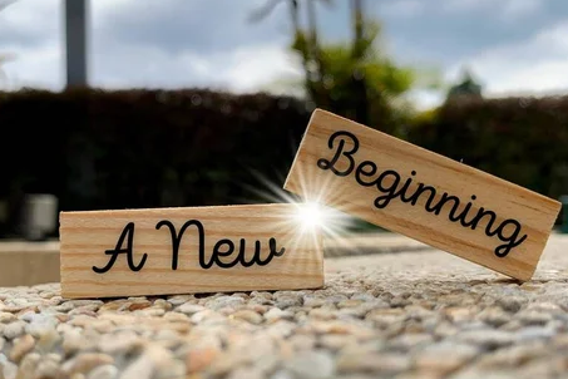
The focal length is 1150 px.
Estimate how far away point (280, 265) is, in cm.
31.4
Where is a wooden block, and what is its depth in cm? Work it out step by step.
Pixel: (423, 195)
Endpoints: (300, 147), (546, 242)
Size in the image = √((546 − 300)² + (242 − 147)²) = 264 px
Physical size ≈ 7.2 cm
Distance from the camera = focal length × physical size ÷ size in the image = 1150 × 7.2 ÷ 264 = 31.4 cm
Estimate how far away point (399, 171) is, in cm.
31.5
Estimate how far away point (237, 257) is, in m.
0.312
